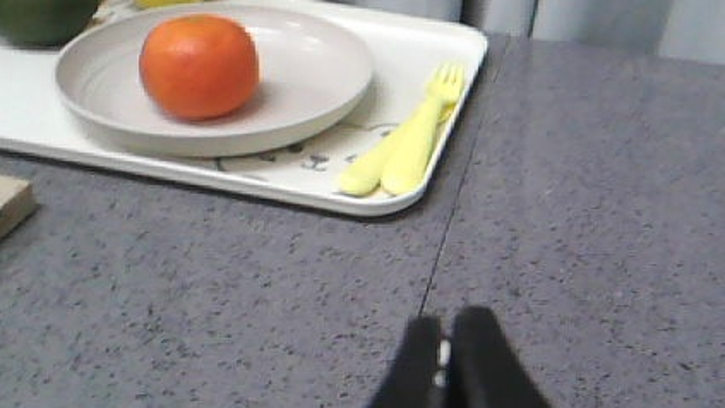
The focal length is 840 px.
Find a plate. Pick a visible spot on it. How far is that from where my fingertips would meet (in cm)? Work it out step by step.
Where the fingertips would meet: pixel (466, 376), depth: about 11.7 cm
Plate: pixel (316, 62), depth: about 61.8 cm
Ahead = object depth - fingertip depth = 61.8 - 11.7 = 50.1 cm
Right of the fingertips: about -9.7 cm
Down from the fingertips: about -9.2 cm
Straight-line distance = sqrt(ahead^2 + right^2 + down^2) = sqrt(50.1^2 + (-9.7)^2 + (-9.2)^2) = 51.9 cm
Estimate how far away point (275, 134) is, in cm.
48.2
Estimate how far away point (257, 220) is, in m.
0.450
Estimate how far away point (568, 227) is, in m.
0.466
